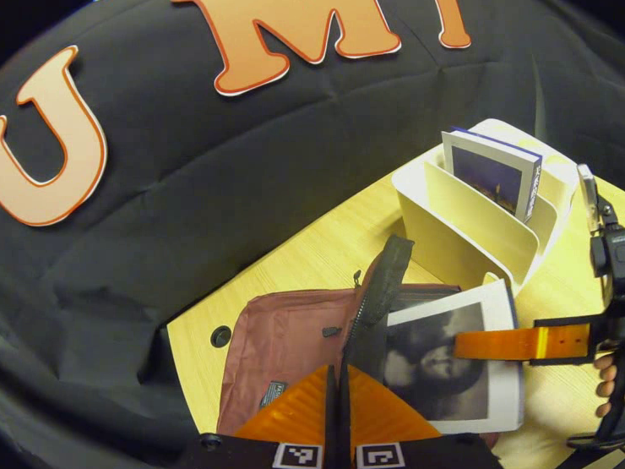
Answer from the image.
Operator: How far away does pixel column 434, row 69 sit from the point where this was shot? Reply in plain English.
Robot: I'd estimate 0.496 meters.
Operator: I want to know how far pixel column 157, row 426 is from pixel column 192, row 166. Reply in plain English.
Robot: About 0.637 meters apart.
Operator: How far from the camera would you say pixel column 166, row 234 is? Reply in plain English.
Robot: Roughly 0.453 meters.
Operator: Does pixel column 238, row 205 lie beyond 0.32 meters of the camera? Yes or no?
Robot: Yes
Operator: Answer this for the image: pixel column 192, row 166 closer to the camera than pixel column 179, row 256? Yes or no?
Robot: Yes
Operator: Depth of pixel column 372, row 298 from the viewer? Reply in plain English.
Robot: Maybe 0.152 meters.
